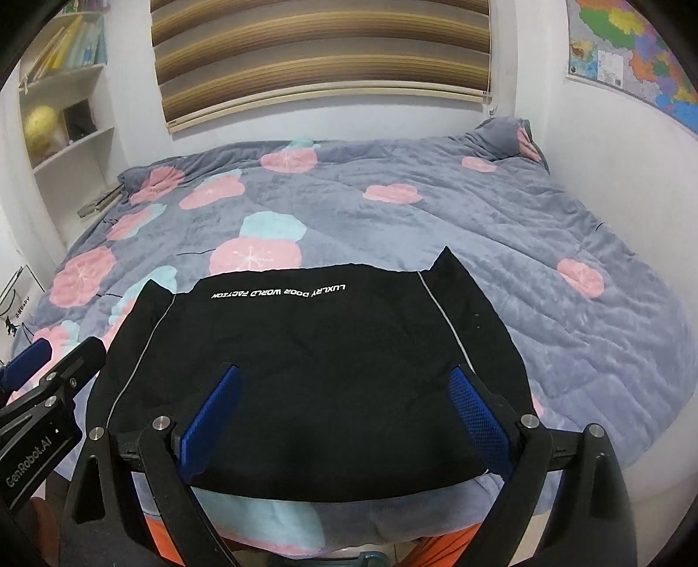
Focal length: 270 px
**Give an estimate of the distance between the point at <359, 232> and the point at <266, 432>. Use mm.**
I'd say 458 mm.

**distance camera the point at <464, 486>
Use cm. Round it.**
20 cm or so.

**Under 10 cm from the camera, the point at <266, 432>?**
no

